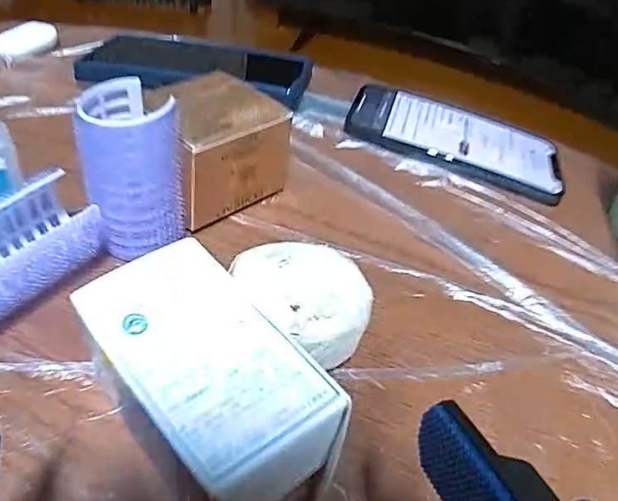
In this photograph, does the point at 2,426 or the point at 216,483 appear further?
the point at 2,426

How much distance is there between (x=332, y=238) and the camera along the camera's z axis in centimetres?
24.1

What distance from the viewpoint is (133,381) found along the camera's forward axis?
12.5cm

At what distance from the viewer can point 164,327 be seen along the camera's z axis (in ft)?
0.453

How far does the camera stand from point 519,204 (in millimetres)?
283

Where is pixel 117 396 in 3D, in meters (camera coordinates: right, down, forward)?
(-0.063, 0.050, 0.160)

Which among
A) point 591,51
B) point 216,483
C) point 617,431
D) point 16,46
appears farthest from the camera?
point 591,51

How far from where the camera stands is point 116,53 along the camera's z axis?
12.80 inches

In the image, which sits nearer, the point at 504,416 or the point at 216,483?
the point at 216,483

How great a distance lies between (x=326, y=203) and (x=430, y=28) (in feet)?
3.419

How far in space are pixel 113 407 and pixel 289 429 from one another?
0.076m

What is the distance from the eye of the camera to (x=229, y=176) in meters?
0.222

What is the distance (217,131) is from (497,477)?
6.77 inches

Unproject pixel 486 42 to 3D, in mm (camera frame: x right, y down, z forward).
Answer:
(436, -487, 1105)

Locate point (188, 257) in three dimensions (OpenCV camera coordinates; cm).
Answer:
(-3.7, 0.2, 15.8)

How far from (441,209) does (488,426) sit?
0.407 ft

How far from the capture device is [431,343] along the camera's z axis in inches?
8.04

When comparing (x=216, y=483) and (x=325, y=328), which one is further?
(x=325, y=328)

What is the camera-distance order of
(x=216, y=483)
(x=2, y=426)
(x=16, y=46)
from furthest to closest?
1. (x=16, y=46)
2. (x=2, y=426)
3. (x=216, y=483)

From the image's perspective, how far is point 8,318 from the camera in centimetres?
18.2

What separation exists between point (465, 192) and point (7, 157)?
0.233 m

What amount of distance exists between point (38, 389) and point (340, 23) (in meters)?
1.310

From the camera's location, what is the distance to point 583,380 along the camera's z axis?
200mm
